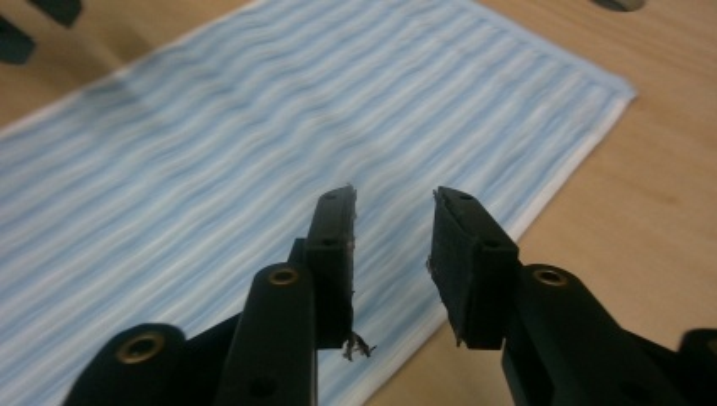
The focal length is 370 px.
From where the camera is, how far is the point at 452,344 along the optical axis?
0.174m

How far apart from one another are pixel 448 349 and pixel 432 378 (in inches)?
0.60

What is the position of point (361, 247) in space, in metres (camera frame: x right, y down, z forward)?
(0.002, 0.024, 0.196)

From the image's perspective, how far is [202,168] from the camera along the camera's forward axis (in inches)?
8.65

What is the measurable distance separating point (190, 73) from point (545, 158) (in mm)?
244

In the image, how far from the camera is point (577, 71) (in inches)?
10.32

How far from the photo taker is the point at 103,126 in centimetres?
23.5

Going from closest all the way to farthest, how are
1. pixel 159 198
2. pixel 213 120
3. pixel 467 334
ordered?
pixel 467 334
pixel 159 198
pixel 213 120

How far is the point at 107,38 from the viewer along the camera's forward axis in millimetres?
277

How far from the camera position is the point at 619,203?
0.211m

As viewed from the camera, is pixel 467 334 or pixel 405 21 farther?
pixel 405 21

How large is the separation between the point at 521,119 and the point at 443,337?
0.497 feet

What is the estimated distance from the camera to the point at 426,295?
18.5 centimetres

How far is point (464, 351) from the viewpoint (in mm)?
173

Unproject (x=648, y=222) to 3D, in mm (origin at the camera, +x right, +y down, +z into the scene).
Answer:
(164, 11, 205)

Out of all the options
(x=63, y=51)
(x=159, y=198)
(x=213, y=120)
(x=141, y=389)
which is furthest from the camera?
(x=63, y=51)

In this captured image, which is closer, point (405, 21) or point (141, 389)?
point (141, 389)

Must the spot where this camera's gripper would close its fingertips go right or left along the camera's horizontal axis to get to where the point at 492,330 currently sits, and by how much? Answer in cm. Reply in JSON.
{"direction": "right", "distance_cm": 2.0}

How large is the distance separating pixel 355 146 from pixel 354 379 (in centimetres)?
13.1

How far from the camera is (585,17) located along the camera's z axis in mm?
291

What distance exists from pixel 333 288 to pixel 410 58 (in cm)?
23.0

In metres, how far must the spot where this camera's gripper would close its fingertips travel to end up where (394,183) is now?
0.106

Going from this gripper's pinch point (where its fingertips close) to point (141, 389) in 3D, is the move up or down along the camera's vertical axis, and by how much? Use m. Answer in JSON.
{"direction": "down", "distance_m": 0.019}

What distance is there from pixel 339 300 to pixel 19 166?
24.9 cm

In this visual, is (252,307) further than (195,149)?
No

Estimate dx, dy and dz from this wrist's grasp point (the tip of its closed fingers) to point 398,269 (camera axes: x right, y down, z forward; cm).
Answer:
(1.2, 2.8, 7.8)

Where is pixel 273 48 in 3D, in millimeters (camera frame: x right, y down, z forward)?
(-63, -114, 271)
